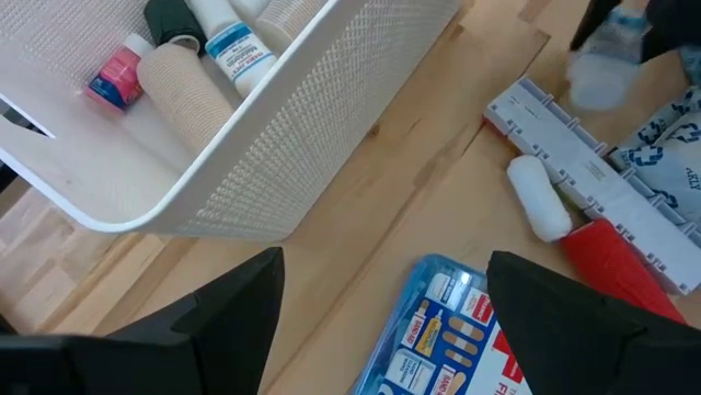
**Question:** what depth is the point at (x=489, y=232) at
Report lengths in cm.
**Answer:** 32.9

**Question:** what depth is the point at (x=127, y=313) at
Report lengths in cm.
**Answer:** 33.6

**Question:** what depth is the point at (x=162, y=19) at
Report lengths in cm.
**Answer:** 35.4

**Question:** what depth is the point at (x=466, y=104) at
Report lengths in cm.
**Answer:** 35.9

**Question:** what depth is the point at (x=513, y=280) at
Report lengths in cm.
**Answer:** 9.1

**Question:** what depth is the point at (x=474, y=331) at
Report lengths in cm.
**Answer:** 27.1

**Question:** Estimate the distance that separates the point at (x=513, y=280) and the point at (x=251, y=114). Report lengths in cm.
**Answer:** 10.8

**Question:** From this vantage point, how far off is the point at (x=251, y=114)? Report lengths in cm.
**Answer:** 13.8

